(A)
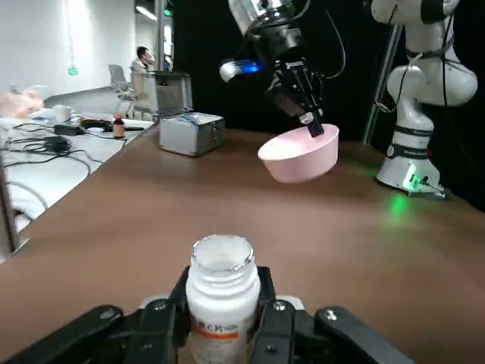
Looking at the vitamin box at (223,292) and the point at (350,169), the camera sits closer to the vitamin box at (223,292).
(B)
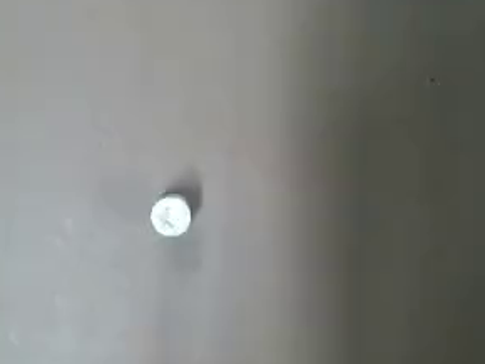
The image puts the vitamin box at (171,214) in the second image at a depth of 546 mm.
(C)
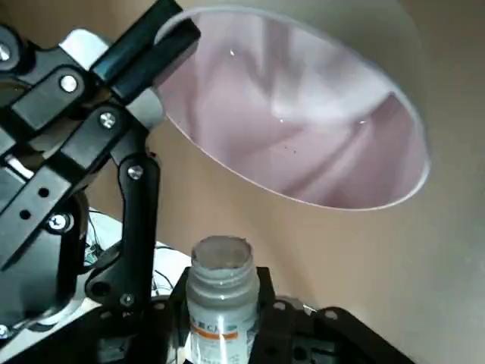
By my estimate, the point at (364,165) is 202 mm from the camera.
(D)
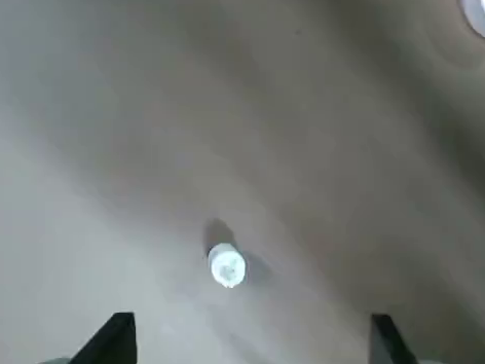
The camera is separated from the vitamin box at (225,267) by 395 mm.
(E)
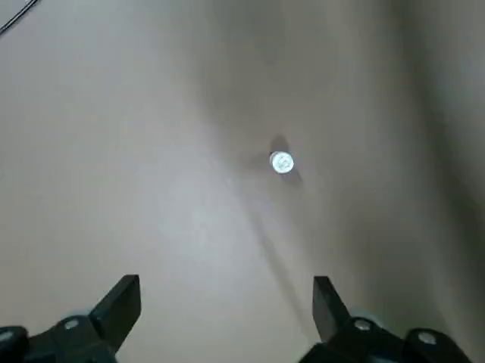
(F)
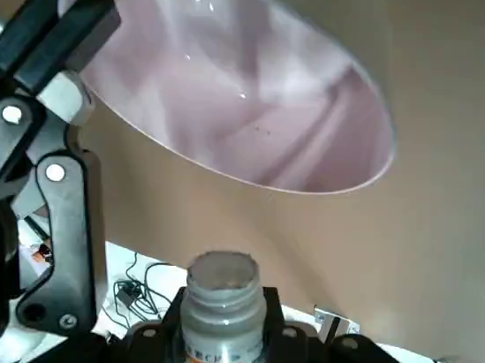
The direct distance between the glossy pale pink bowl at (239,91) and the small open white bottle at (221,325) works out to 163 mm.
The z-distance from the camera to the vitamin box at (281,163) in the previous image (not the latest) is 474 mm.
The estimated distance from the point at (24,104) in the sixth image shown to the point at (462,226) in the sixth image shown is 401 mm.
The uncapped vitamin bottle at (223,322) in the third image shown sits 113 mm from the camera.
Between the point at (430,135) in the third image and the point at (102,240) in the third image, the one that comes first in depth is the point at (430,135) in the third image.
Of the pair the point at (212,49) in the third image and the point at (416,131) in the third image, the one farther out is the point at (212,49) in the third image.
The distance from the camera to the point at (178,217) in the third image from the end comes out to 425 mm.
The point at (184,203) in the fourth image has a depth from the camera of 425 mm.
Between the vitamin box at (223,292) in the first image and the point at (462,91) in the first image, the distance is 976 mm.
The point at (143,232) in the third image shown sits 121 mm from the camera.
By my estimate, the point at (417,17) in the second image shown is 594 mm from the camera.
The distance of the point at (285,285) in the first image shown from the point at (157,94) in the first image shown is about 865 mm.
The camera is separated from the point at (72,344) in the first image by 87 mm.
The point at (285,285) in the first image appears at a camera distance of 491 mm.
